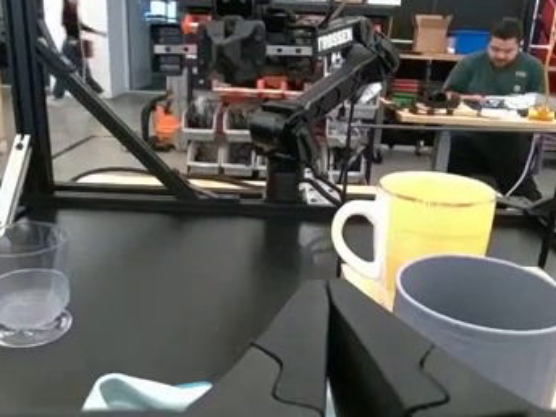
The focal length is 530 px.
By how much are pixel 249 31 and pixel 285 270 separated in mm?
256

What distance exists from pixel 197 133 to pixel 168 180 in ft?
4.991

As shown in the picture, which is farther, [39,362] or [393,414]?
[39,362]

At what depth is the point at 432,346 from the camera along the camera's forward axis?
73 millimetres

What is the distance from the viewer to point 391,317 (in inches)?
3.31

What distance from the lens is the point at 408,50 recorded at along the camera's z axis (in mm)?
3523

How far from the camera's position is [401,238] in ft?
1.229

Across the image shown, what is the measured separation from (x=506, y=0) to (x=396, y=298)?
398.9cm

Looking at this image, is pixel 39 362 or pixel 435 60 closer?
pixel 39 362

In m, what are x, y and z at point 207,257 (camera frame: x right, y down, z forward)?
(-0.081, 0.057, 0.602)

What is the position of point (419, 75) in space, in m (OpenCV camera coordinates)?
(0.950, -0.897, 3.517)

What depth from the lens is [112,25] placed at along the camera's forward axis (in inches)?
185.57

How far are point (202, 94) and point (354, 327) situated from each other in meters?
2.272

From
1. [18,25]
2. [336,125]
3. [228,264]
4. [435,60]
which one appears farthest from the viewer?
[435,60]

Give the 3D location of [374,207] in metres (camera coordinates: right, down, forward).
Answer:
(0.073, -0.001, 0.397)

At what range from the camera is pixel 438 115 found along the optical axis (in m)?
2.216

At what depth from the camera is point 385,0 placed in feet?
6.750

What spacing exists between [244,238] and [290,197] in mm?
121

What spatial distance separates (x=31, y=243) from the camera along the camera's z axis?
1.504ft

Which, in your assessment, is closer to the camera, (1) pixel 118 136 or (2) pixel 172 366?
(2) pixel 172 366

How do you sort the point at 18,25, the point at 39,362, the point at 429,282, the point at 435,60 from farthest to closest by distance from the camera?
the point at 435,60
the point at 18,25
the point at 39,362
the point at 429,282

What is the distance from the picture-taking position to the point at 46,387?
37.7cm

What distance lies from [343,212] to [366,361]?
0.337m
